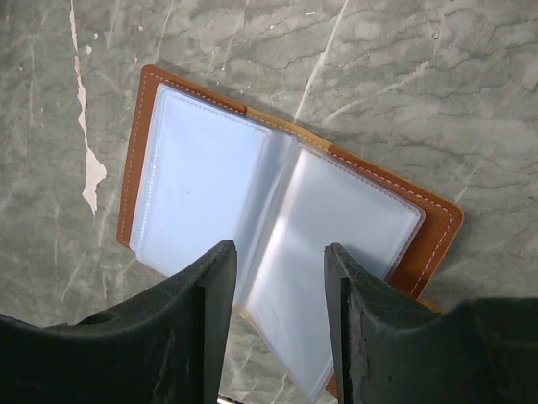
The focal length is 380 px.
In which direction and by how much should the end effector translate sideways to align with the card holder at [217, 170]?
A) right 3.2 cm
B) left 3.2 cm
B
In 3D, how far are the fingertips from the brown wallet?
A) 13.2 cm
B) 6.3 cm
B
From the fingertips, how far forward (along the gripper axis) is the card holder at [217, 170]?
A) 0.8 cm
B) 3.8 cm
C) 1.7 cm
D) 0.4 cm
B
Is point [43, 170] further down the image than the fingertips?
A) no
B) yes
A
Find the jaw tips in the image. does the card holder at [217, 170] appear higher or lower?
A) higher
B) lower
A
